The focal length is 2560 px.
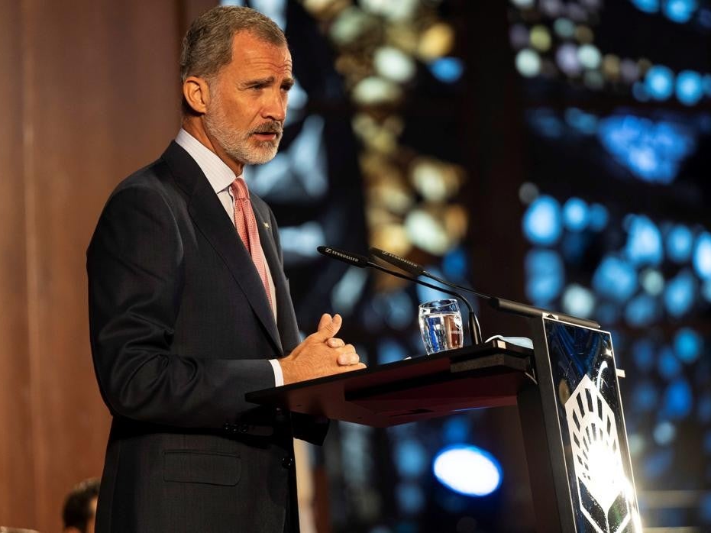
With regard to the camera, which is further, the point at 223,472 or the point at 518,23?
the point at 518,23

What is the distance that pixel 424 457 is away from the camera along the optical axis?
12.0m

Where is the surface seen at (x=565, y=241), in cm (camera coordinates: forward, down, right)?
(1265, -12, 104)

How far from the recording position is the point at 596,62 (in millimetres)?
13085

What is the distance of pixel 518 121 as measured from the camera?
12499 mm

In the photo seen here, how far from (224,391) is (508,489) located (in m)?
7.48

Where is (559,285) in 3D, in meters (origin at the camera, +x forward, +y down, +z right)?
(12.51, 0.09, 1.00)

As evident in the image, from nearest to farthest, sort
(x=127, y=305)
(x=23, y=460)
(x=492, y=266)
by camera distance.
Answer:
(x=127, y=305)
(x=23, y=460)
(x=492, y=266)

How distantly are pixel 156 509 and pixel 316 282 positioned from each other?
794 centimetres

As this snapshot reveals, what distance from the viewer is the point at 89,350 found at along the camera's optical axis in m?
9.34

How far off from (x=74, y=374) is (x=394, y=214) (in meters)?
3.55

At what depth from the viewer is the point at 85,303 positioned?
936 cm

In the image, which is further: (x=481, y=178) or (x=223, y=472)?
(x=481, y=178)

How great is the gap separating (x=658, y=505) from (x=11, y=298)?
454 centimetres

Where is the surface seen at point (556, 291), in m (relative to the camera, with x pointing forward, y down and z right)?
(12.46, 0.12, 0.98)

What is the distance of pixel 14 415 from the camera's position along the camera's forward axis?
873 centimetres

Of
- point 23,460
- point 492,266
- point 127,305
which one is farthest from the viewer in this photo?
point 492,266

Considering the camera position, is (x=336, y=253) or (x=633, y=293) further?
(x=633, y=293)

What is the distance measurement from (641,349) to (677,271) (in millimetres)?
556

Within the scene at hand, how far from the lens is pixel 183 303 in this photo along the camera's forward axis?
445cm

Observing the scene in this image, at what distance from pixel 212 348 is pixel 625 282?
8444mm

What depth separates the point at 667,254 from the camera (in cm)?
1296

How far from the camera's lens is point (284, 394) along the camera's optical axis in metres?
4.00
